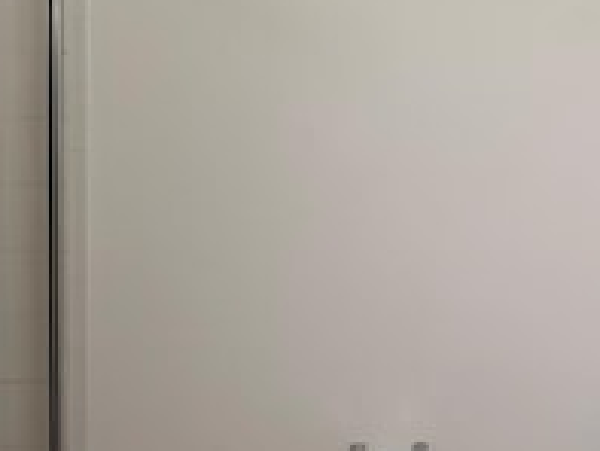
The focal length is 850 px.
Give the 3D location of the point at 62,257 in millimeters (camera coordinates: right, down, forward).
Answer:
(-527, 72, 1834)

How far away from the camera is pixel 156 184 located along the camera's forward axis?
73.3 inches

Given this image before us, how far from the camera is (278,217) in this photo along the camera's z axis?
188 cm

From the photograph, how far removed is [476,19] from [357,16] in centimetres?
26

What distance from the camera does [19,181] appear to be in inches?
65.9

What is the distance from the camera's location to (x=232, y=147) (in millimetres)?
1870

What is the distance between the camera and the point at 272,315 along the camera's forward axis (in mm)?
1882

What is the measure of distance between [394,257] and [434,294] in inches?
4.7

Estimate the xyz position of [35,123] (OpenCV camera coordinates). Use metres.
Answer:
(-0.56, -0.21, 1.75)

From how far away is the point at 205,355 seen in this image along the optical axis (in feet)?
6.15

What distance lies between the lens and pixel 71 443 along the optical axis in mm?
1839

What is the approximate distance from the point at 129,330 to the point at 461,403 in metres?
0.76

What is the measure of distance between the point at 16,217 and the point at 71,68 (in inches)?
14.8

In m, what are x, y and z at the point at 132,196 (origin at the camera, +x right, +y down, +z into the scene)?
(-0.37, -0.06, 1.86)

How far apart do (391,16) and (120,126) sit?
64 centimetres

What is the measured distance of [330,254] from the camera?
189 cm

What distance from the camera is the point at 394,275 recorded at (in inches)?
74.5

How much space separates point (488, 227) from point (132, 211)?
79cm
